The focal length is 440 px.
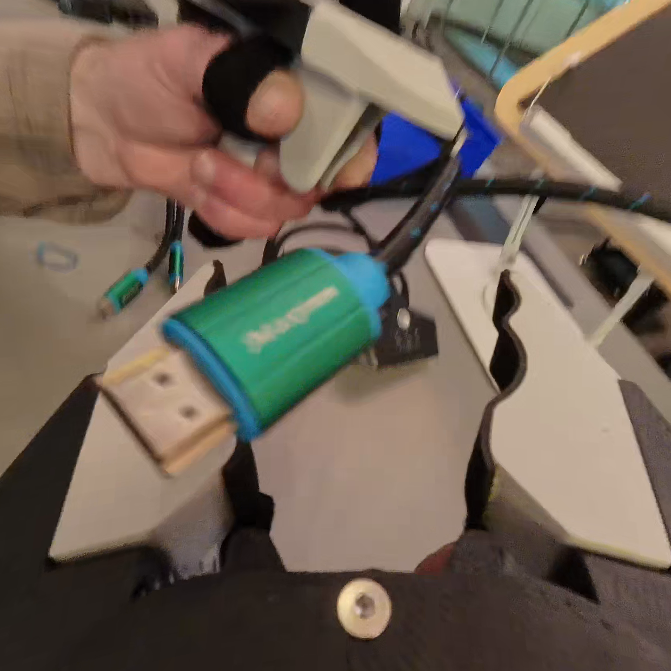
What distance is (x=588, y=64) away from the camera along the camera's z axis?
15.18 inches

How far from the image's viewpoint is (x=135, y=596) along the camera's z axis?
58 mm

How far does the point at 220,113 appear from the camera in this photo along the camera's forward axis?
156mm

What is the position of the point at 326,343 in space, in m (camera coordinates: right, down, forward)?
(-0.001, 0.001, 0.080)

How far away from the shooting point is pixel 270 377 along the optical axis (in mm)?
72

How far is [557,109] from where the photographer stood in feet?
1.257

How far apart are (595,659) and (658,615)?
14mm

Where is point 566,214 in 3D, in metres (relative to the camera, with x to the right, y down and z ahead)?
(1.442, -0.753, 2.558)

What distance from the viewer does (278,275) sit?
105 millimetres

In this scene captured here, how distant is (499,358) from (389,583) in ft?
0.213

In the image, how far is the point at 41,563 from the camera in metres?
0.062

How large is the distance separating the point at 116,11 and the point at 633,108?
0.813 meters

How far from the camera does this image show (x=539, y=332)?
98 mm

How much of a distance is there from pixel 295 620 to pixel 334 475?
0.262 metres

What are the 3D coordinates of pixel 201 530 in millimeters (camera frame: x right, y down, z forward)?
(-20, 29, 69)

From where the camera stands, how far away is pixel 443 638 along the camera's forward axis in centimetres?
4.9

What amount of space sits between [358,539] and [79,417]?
239 millimetres
